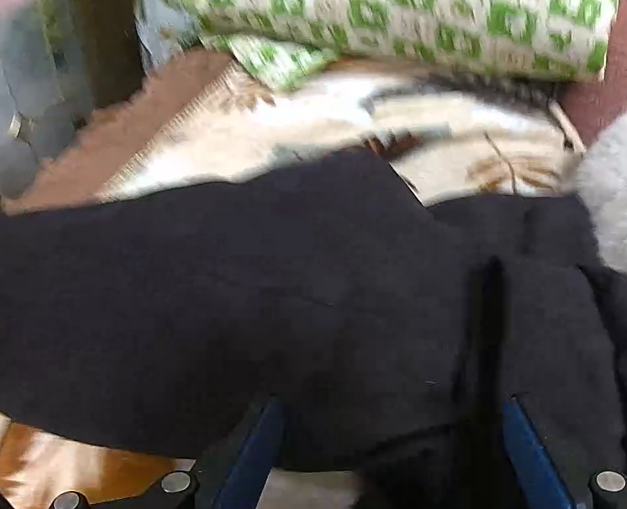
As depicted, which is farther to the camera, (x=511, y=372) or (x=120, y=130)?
(x=120, y=130)

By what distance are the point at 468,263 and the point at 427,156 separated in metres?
0.191

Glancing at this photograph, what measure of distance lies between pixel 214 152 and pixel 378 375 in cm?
29.2

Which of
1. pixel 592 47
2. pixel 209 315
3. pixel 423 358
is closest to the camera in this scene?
pixel 423 358

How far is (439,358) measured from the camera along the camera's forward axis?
5.31 inches

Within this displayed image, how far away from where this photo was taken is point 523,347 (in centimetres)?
11.9

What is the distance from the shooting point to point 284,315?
0.158 m

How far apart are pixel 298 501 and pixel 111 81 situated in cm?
88.8

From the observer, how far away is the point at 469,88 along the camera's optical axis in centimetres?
41.4

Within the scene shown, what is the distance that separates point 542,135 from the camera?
14.44 inches

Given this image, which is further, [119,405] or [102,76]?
[102,76]

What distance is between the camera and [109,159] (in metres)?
0.374

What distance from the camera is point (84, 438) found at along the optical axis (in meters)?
0.148

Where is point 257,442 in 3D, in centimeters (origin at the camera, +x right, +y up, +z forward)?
(-1.5, -4.5, 9.1)

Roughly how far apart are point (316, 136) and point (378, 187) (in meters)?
0.174

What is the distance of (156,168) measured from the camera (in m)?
0.359

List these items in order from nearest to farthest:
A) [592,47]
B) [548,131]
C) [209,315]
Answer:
[209,315] < [592,47] < [548,131]

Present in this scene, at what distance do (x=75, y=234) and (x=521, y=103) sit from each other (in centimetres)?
44.7

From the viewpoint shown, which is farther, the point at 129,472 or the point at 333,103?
the point at 333,103

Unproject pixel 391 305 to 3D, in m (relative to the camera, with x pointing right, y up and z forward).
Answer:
(0.030, -0.020, 0.154)

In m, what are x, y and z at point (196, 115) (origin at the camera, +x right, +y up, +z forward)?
(-0.133, 0.153, 0.420)

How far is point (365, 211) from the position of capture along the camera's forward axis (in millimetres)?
191

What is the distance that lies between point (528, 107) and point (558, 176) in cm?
12.3
